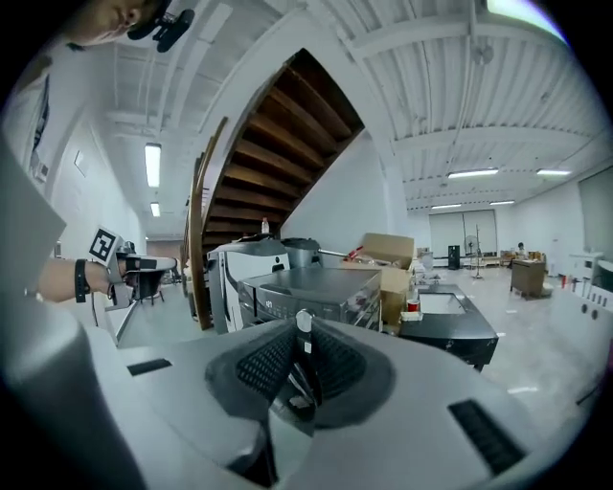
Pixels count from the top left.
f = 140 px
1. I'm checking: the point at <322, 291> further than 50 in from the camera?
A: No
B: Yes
A
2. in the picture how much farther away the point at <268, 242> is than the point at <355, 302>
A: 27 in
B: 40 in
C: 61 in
A
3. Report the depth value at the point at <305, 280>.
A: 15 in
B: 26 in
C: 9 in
B
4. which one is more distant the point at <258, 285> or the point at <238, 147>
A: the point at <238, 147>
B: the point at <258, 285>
A
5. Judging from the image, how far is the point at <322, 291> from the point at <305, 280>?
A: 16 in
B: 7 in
B
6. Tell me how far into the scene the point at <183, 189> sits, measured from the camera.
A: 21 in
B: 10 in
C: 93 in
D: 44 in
C
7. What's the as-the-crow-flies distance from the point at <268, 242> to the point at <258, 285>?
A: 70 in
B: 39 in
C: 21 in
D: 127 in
C
